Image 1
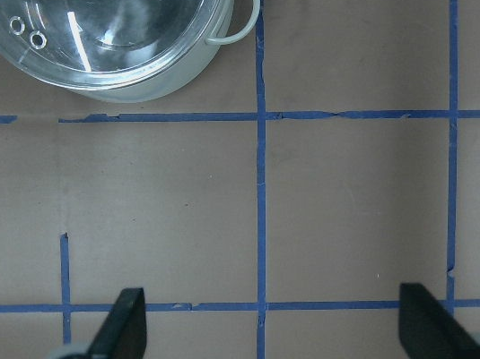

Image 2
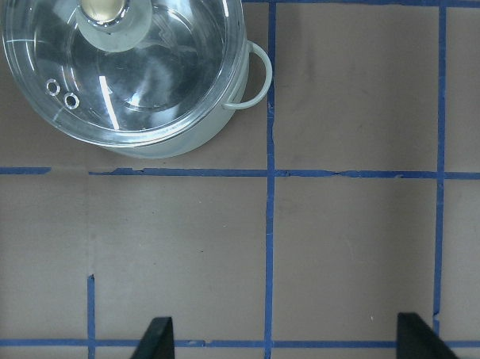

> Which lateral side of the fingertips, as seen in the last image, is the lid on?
left
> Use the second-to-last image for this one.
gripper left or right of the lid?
right
